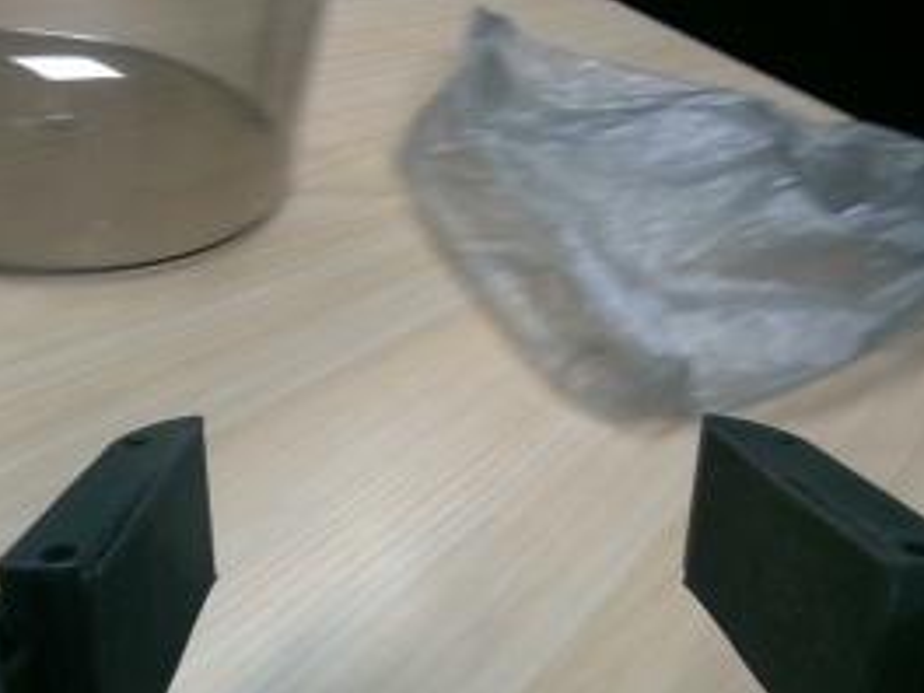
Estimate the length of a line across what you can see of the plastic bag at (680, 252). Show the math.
Real span ≈ 19.4 cm
Endpoints: (407, 173), (922, 323)
Span in the image = √((922 − 407)² + (323 − 173)²) = 536 px
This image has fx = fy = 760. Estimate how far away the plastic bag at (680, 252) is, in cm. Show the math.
Depth = focal length × real span ÷ span in the image = 760 × 19.4 ÷ 536 = 27.5 cm
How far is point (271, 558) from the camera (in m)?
0.146
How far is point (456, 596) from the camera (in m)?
0.149
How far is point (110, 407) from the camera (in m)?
0.162
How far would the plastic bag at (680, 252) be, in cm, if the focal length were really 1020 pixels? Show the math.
Depth = focal length × real span ÷ span in the image = 1020 × 19.4 ÷ 536 = 36.9 cm
